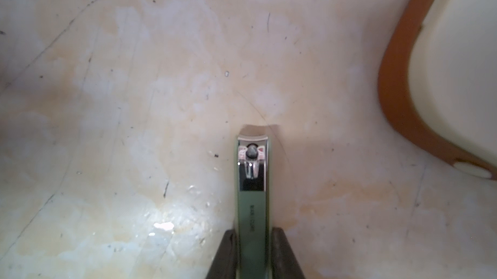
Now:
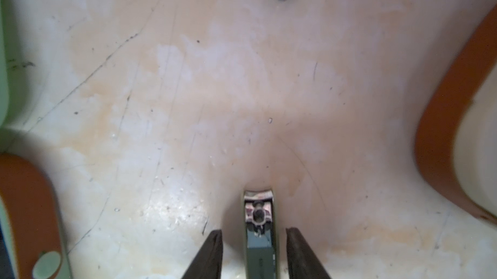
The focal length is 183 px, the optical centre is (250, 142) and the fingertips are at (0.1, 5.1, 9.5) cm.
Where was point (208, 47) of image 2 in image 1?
[164, 5]
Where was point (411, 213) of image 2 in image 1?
[384, 166]
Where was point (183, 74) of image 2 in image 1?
[141, 33]
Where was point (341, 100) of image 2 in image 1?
[297, 49]
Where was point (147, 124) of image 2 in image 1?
[107, 84]
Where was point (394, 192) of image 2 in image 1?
[362, 144]
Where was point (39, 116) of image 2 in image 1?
[7, 81]
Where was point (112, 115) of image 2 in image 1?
[75, 76]
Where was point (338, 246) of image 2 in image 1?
[307, 206]
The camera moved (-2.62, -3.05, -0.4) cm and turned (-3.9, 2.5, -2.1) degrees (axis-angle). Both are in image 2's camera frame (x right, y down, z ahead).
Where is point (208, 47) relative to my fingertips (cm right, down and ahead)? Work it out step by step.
Same point in image 1: (164, 5)
Lens distortion: small
Corrected for the turn = (164, 5) rotated by (3.9, -2.5, 2.1) degrees = (154, -22)
Disparity in y = -22 - 47 = -69 px
Pixels from centre = -22 - 142 = -164 px
Depth = (focal length × move down - pixels from centre × move ahead) / disparity = (183 × (-3.05) - (-164) × (-0.4)) / (-69) = (-558.15 - 65.6) / (-69) = -623.75 / (-69) = 9.0 cm
Right of the camera ≈ -2.1 cm
Down from the camera ≈ -4.4 cm
From the fingertips = (right, down, depth) - fingertips = (-2.1, -4.4, 9.0) - (0.1, 5.1, 9.5) = (-2.2, -9.5, -0.5) cm
Would closing now pinch that exact spot? no
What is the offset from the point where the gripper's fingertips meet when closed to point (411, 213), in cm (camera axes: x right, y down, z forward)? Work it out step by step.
Same point in image 1: (384, 166)
Lens distortion: small
Corrected for the turn = (384, 166) rotated by (3.9, -2.5, 2.1) degrees = (370, 157)
Disparity in y = 157 - 213 = -56 px
Pixels from centre = 157 - 142 = 15 px
Depth = (focal length × move down - pixels from centre × move ahead) / disparity = (183 × (-3.05) - 15 × (-0.4)) / (-56) = (-558.15 - (-6)) / (-56) = -552.15 / (-56) = 9.9 cm
Right of the camera ≈ 8.7 cm
Down from the camera ≈ 3.6 cm
From the fingertips = (right, down, depth) - fingertips = (8.7, 3.6, 9.9) - (0.1, 5.1, 9.5) = (8.6, -1.5, 0.4) cm
Would closing now pinch that exact spot? no
